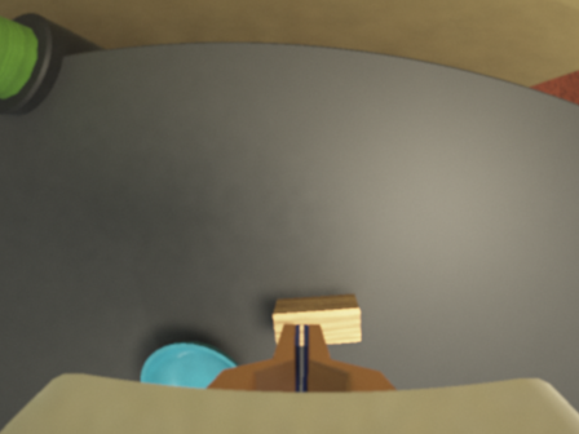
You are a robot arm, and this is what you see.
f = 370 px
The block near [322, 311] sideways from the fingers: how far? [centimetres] Looks like 1.3 cm right.
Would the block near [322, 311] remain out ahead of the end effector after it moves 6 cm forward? Yes
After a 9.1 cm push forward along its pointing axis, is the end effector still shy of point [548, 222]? Yes
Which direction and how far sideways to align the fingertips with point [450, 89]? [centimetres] From here, 10.3 cm right.
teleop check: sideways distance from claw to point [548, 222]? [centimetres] About 19.3 cm right.
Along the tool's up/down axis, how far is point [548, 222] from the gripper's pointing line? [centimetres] That's 2.9 cm up, gripper frame.
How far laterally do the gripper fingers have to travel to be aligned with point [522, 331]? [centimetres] 18.3 cm right to line up with point [522, 331].
